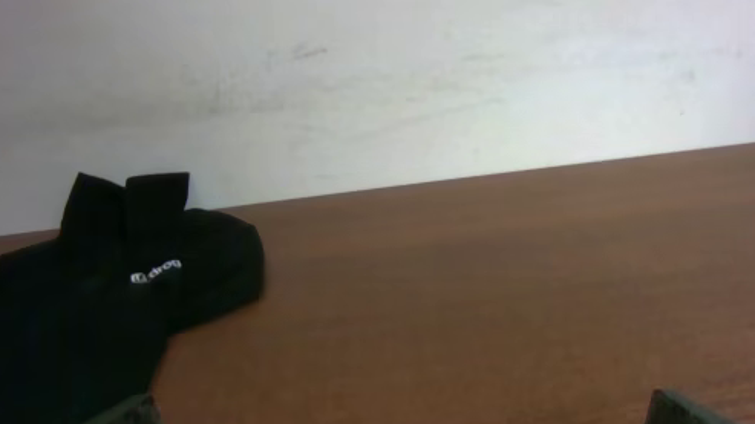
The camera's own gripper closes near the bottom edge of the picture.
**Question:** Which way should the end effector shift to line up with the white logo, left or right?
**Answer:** Left

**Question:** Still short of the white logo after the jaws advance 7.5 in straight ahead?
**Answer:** Yes

